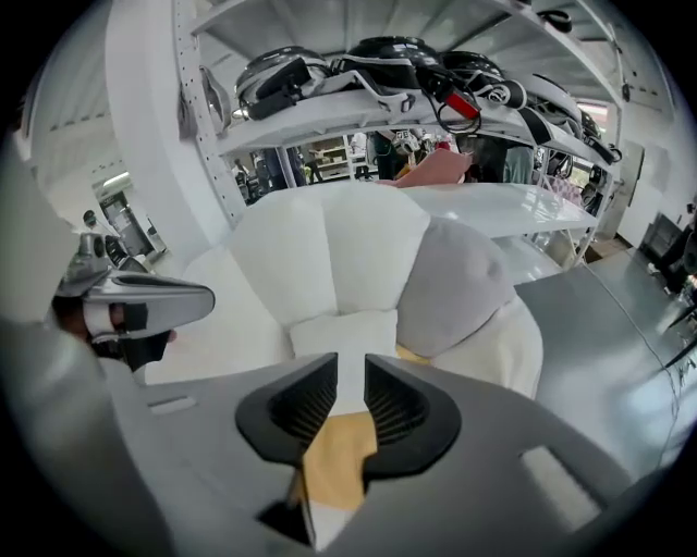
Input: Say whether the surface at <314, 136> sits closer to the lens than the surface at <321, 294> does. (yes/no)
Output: no
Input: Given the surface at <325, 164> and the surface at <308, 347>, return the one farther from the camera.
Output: the surface at <325, 164>
